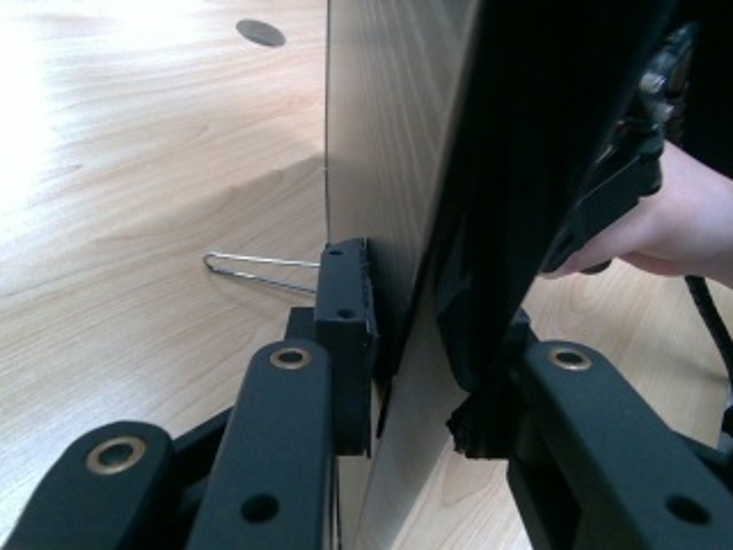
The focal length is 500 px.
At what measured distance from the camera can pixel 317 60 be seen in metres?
0.491

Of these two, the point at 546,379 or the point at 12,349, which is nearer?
the point at 546,379

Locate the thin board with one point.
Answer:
(395,138)

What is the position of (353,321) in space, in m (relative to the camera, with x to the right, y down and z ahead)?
(-0.002, 0.008, 0.082)

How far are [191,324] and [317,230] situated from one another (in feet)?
0.374

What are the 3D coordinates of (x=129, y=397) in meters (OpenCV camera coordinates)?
(-0.108, 0.056, 0.222)

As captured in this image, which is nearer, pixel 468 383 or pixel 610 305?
pixel 468 383

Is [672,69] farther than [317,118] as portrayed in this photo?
No

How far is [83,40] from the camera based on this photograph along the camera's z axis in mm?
375

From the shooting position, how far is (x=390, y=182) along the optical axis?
8.4cm

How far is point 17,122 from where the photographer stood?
0.298 metres

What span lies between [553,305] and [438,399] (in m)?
0.326

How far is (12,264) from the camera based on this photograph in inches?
9.45

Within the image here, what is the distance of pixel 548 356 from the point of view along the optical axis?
0.077 metres

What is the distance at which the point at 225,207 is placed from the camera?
0.318 metres

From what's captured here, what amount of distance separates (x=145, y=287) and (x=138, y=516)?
0.230 m

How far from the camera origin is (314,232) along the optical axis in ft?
1.099
